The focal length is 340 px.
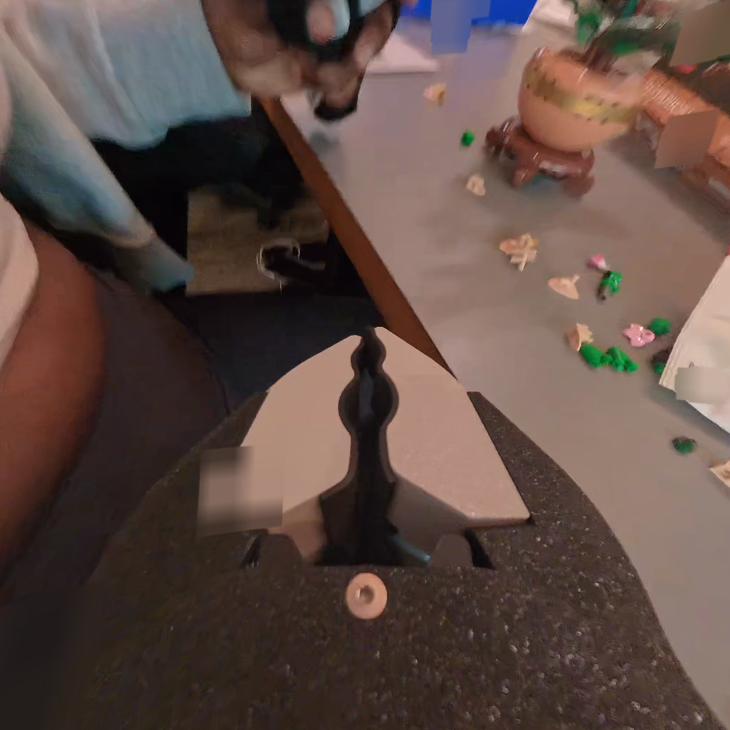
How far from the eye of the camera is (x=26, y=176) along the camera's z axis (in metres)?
0.20

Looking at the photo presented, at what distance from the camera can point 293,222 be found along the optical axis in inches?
49.13

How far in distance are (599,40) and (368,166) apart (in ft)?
0.52

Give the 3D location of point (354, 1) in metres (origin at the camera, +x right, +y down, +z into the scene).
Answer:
(-0.005, -0.175, 0.161)

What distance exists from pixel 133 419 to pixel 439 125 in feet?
1.06

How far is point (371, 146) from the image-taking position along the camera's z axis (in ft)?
0.84

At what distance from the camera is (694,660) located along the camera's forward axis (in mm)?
115

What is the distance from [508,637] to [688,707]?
23mm

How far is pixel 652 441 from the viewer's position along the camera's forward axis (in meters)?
0.16

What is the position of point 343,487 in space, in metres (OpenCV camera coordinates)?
(-0.004, 0.025, 0.070)

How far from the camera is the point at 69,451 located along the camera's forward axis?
12.8 cm

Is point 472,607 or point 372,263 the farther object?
point 372,263

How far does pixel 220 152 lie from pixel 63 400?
0.26 meters

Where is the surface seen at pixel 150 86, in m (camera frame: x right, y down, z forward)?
(-0.137, -0.178, 0.216)

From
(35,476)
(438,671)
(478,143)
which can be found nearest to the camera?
(438,671)

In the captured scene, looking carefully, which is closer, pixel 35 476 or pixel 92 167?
pixel 35 476

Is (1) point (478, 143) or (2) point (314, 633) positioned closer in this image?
(2) point (314, 633)

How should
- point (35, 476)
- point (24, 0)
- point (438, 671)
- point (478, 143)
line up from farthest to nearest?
point (478, 143) → point (24, 0) → point (35, 476) → point (438, 671)

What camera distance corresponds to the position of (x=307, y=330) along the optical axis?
0.31 metres

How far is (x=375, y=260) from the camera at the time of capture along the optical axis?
0.20m

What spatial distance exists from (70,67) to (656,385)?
0.39 meters

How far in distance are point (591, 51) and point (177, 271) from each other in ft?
1.12

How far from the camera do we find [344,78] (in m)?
0.21
